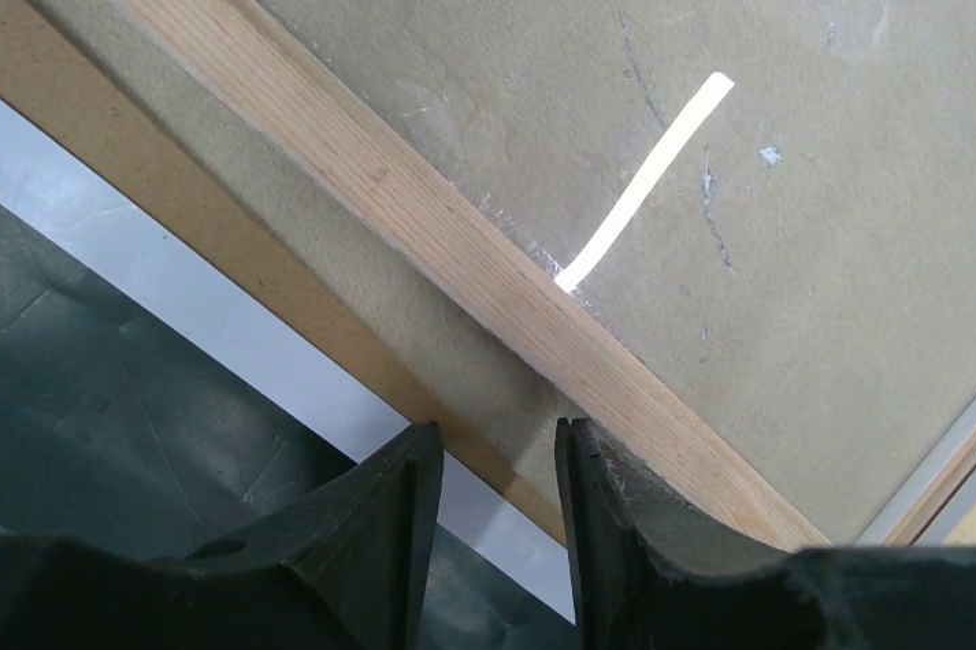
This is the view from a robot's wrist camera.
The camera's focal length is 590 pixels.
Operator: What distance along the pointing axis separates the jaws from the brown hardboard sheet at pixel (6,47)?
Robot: 3.1 cm.
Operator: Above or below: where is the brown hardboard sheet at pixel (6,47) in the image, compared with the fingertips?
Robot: Above.
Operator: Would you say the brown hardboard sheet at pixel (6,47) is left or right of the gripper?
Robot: Left.
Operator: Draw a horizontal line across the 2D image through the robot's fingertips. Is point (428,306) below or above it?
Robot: Above.
